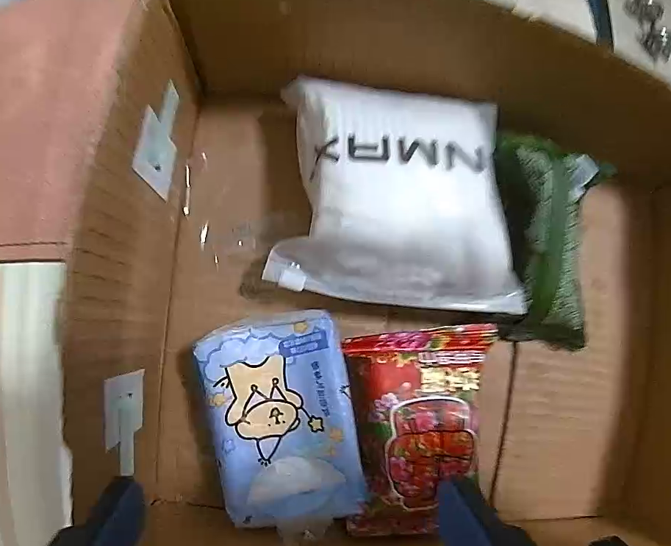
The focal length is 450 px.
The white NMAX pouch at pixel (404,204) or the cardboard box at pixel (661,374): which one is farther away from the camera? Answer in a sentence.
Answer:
When the white NMAX pouch at pixel (404,204) and the cardboard box at pixel (661,374) are compared by camera distance, the farther is the cardboard box.
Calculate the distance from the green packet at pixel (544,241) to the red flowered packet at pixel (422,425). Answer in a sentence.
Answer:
From the green packet at pixel (544,241) to the red flowered packet at pixel (422,425) it is 11.1cm.
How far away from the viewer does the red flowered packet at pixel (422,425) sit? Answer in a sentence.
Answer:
The camera depth at the red flowered packet at pixel (422,425) is 20.5cm.
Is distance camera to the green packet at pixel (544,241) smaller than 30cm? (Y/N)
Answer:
Y
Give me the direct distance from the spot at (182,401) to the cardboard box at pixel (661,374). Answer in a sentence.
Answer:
The cardboard box at pixel (661,374) lies at a distance from the spot at (182,401) of about 31.2cm.
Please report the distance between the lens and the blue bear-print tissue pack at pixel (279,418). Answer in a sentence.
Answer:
The distance between the lens and the blue bear-print tissue pack at pixel (279,418) is 20.1cm.
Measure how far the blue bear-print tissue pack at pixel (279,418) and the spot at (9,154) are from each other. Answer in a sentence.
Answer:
The distance from the blue bear-print tissue pack at pixel (279,418) to the spot at (9,154) is 24.3cm.
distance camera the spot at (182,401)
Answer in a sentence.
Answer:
Looking through the camera, the spot at (182,401) is about 22.5cm away.
